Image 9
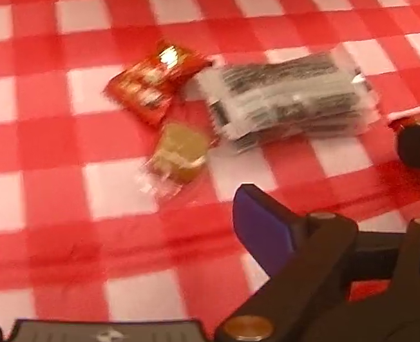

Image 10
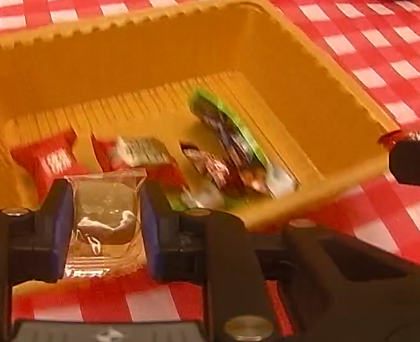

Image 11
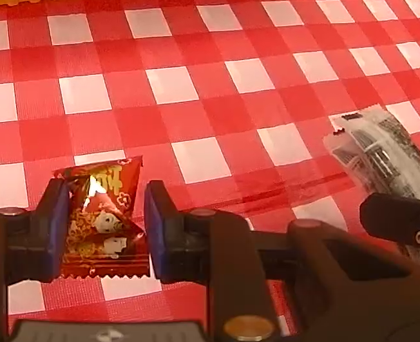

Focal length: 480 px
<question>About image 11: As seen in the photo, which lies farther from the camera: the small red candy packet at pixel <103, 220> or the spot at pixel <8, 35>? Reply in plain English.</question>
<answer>Of the small red candy packet at pixel <103, 220> and the spot at pixel <8, 35>, the camera is farther from the spot at pixel <8, 35>.</answer>
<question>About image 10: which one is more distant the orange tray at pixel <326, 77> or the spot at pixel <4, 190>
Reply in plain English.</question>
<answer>Of the orange tray at pixel <326, 77> and the spot at pixel <4, 190>, the one with the larger depth is the orange tray at pixel <326, 77>.</answer>
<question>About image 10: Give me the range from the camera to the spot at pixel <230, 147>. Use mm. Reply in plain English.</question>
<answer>The z-distance from the camera to the spot at pixel <230, 147> is 350 millimetres.</answer>
